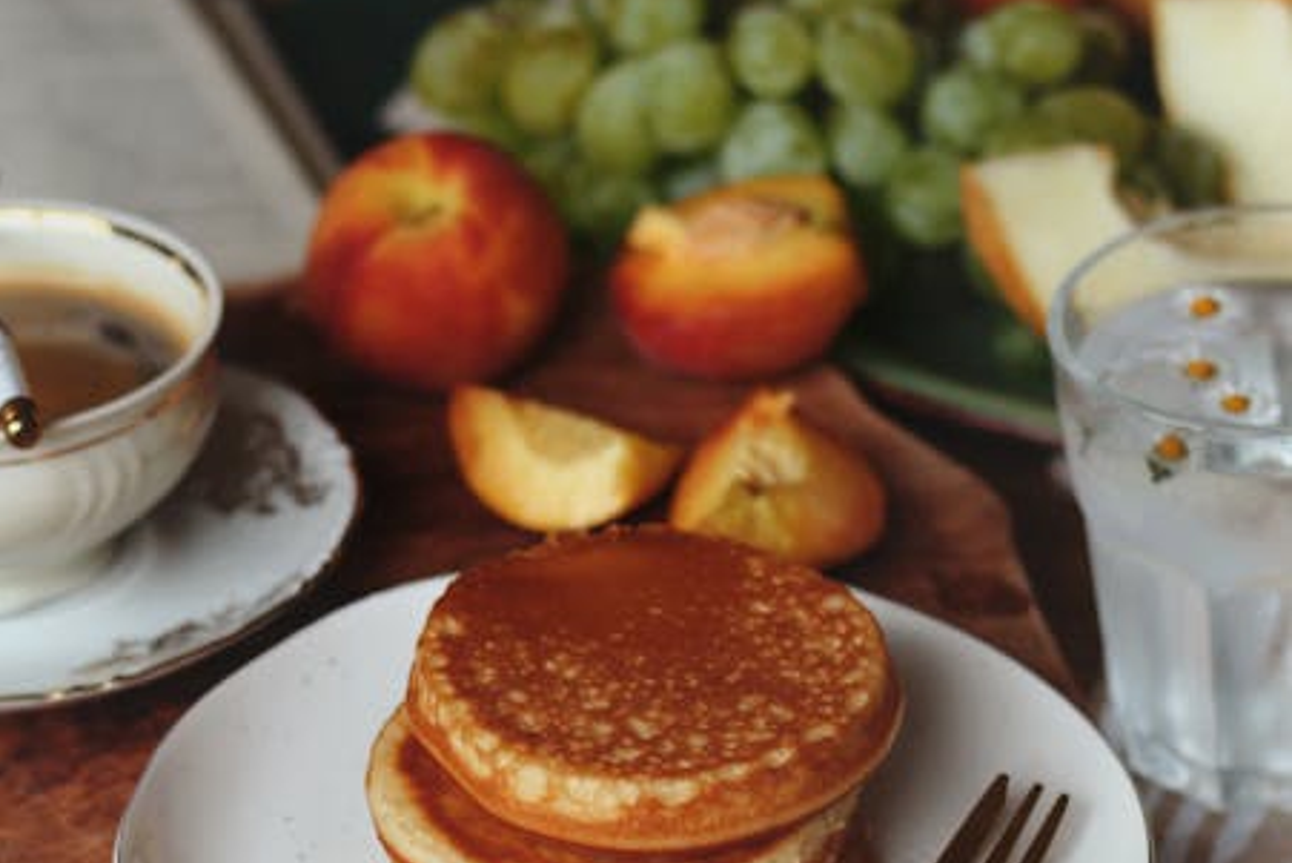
how big is the pancake at (x=654, y=686) lengthwise
A) 9.5 cm B) 14.5 cm
A) 9.5 cm
please estimate depth for the pancake at (x=654, y=686)
A) 83.5 cm B) 48.0 cm C) 27.6 cm
A) 83.5 cm
What distance separates the bunch of green grapes at (x=777, y=67) from the camera?
A) 239.8 cm B) 1154.6 cm C) 109.3 cm D) 526.2 cm
C) 109.3 cm
